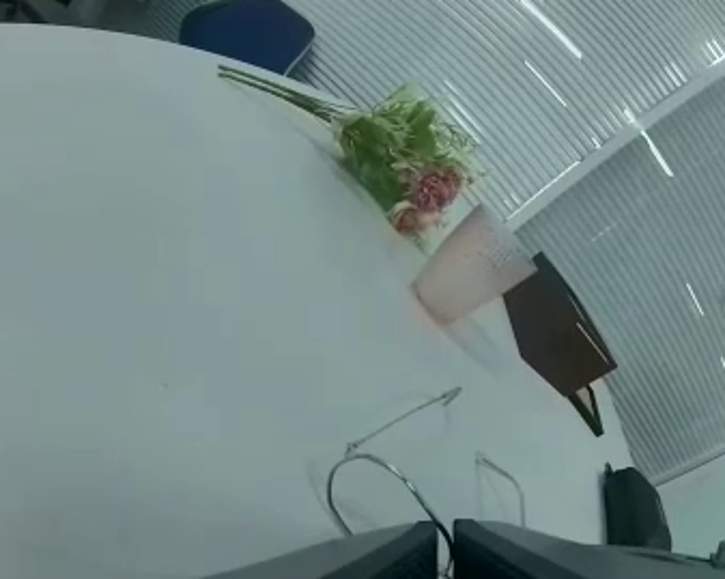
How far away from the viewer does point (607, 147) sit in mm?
630

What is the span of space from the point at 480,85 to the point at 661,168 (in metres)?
0.487

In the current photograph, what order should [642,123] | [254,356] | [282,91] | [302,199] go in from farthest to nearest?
[642,123]
[282,91]
[302,199]
[254,356]

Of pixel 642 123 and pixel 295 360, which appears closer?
pixel 295 360

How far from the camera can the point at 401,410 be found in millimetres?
180

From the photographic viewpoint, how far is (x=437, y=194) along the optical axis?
343mm

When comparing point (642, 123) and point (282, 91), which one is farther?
point (642, 123)

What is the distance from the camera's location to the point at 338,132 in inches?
14.14

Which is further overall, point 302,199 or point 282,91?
point 282,91

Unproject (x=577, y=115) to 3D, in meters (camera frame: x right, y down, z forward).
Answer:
(0.477, -0.446, 0.652)

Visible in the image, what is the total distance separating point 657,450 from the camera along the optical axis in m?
0.715

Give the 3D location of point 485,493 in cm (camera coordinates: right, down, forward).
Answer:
(7.5, 13.0, 16.9)

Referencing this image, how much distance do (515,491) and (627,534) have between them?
0.582 feet

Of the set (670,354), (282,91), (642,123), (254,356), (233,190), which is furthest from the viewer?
(670,354)

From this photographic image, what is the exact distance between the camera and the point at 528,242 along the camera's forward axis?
0.779m

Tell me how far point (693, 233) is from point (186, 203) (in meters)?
1.003

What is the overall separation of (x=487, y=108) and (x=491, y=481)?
83.2 cm

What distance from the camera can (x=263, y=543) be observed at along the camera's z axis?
91 millimetres

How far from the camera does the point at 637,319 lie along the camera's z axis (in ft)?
2.247

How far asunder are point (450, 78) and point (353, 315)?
0.799m

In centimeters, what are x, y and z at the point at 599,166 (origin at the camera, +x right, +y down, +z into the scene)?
(54.8, -33.1, 66.2)

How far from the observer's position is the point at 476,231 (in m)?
0.250

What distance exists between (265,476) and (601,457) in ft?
1.627
